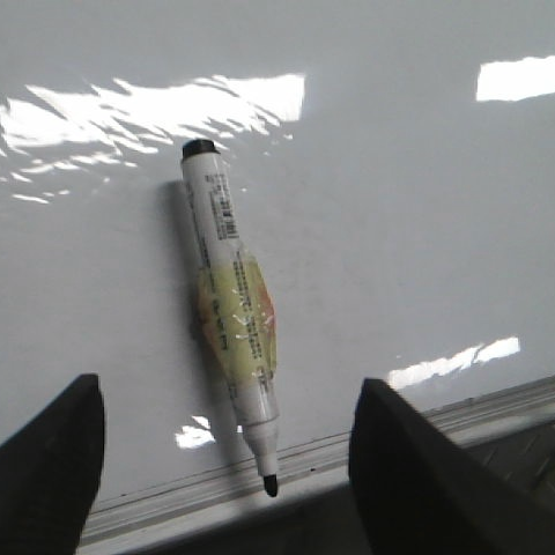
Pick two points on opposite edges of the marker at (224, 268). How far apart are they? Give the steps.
Actual size ≈ 12.3 cm
Endpoints: (192, 140), (277, 477)
Apparent size = √((277 − 192)² + (477 − 140)²) = 348 px
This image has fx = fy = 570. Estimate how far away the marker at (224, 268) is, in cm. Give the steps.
Depth = focal length × actual size ÷ apparent size = 570 × 12.3 ÷ 348 = 20.1 cm
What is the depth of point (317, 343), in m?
0.226
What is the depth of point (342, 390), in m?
0.226
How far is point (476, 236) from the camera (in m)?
0.264
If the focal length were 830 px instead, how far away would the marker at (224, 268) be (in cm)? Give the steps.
Depth = focal length × actual size ÷ apparent size = 830 × 12.3 ÷ 348 = 29.3 cm
